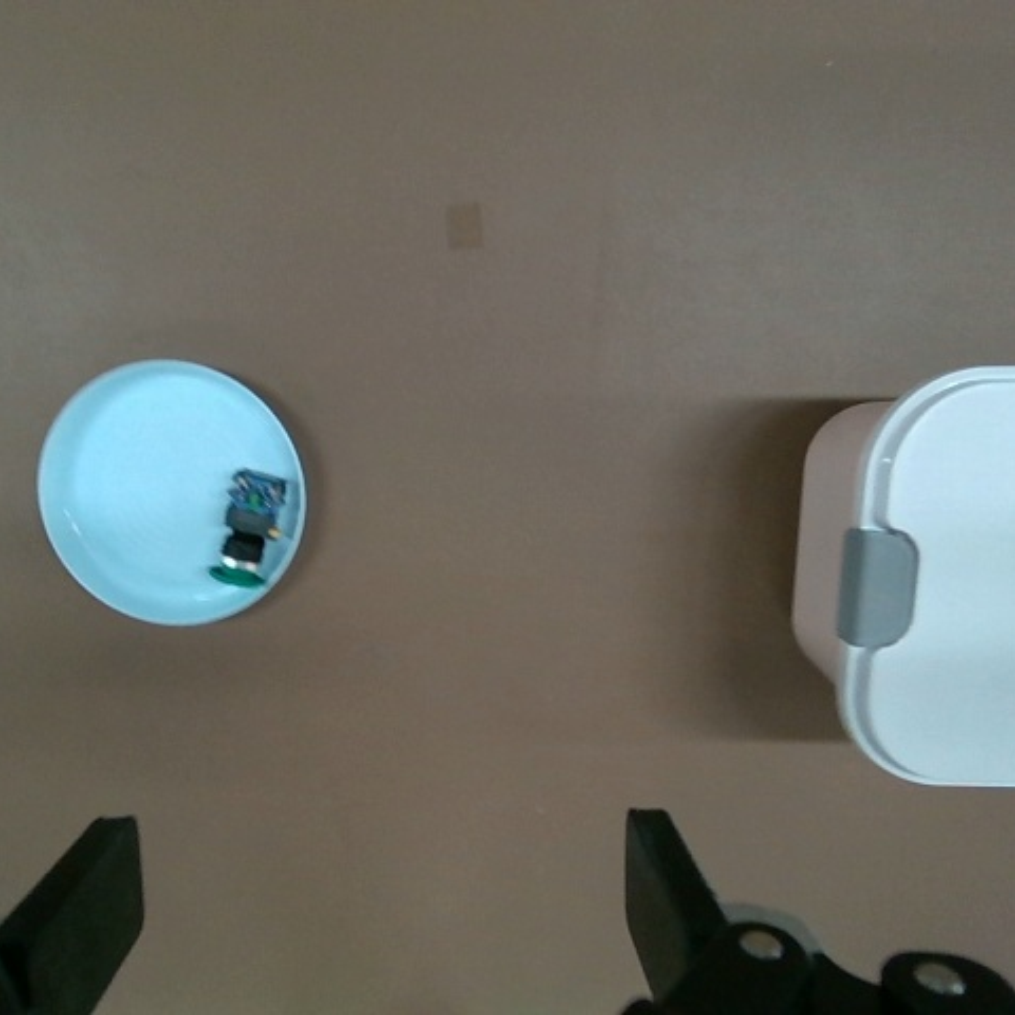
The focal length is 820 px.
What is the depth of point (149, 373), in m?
0.565
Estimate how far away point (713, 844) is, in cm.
63.4
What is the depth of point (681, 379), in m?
0.575
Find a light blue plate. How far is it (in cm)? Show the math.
Position in the image: (144, 449)
Edge pixels: (39, 492), (303, 492)
Size in pixels = 303 − 39 = 264 px
True size ≈ 18.5 cm
Distance = focal length × true size / size in pixels = 820 × 18.5 / 264 = 57.5 cm
